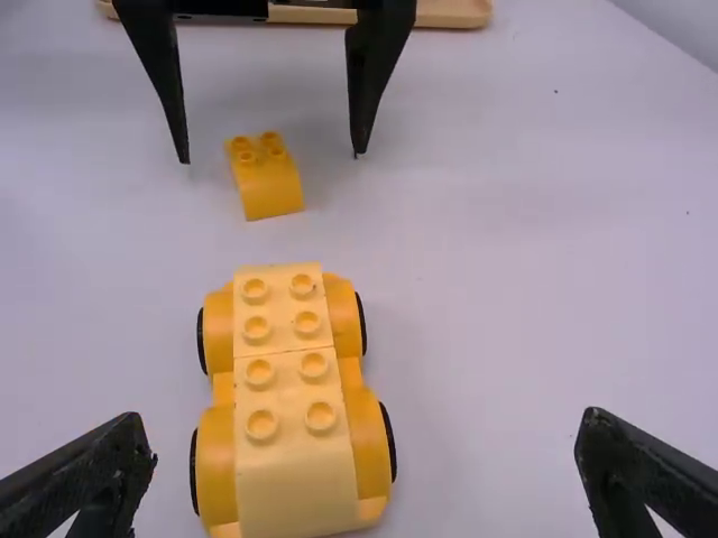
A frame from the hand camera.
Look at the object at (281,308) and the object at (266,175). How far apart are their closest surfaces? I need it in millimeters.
74 millimetres
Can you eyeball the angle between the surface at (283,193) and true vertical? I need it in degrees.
15°
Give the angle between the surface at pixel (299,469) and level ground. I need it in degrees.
27°
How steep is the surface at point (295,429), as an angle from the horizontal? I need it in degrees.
3°
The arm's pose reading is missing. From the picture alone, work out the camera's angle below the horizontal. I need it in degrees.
48°
